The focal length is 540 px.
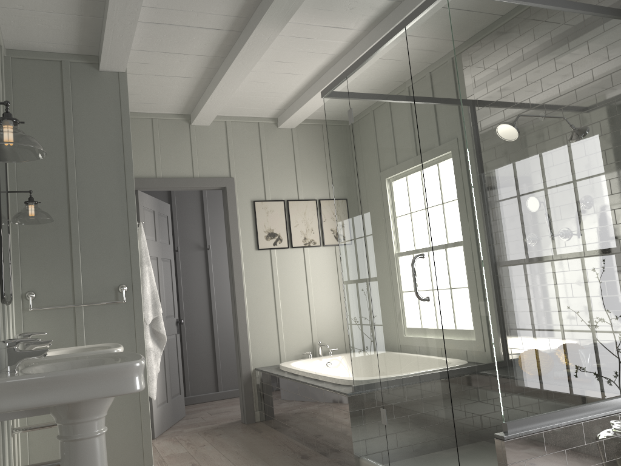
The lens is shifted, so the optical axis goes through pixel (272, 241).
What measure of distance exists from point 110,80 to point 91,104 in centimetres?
22

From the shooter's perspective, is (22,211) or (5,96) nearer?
(22,211)

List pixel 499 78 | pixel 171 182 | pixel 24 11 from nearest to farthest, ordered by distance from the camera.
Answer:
pixel 499 78, pixel 24 11, pixel 171 182

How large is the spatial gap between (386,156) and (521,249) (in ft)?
2.78

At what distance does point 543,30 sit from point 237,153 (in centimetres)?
295

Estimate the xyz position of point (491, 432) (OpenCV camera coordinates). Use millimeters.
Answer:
(899, 786, 2208)

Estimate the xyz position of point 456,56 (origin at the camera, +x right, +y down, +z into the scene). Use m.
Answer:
(0.79, -0.79, 2.30)

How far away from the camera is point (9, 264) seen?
9.54ft

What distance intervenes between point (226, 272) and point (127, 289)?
8.89 ft

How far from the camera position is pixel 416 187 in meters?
2.59

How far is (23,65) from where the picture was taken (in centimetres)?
342

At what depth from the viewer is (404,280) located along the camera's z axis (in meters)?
2.72

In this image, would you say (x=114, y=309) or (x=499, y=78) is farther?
(x=114, y=309)

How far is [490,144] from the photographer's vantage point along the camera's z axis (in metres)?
2.30

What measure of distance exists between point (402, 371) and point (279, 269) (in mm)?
2332

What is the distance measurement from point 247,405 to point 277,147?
2.39 m

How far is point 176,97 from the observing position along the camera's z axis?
4.44 m

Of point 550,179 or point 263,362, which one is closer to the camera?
point 550,179

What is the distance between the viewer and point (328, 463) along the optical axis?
3.40 meters

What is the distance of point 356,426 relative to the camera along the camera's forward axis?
3.21 meters

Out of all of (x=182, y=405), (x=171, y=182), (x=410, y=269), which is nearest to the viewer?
(x=410, y=269)

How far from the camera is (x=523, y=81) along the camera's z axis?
242 centimetres

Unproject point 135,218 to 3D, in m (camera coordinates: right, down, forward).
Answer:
(-0.91, -0.15, 3.55)
